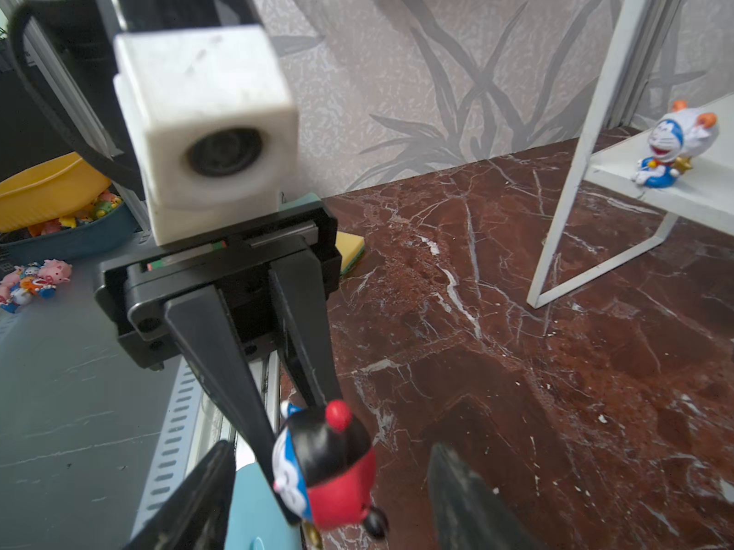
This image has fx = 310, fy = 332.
Give the depth of the spot at (601, 206) relative to the camera.
Answer: 51.5 centimetres
Is the spot at (317, 481) less than 10 centimetres from the camera?
Answer: yes
Which has the larger distance to the camera, the spot at (78, 273) or the spot at (186, 528)?
Answer: the spot at (78, 273)
What's the z-distance of the spot at (595, 402) from the camera?
Answer: 30.7 centimetres
The spot at (315, 448) is how far from the camera?
Answer: 7.7 centimetres
At what distance from the camera does the spot at (397, 221) appear?
Answer: 54.7 centimetres
Between the spot at (186, 528) and the spot at (317, 481), how far is it?
Answer: 2.9 centimetres
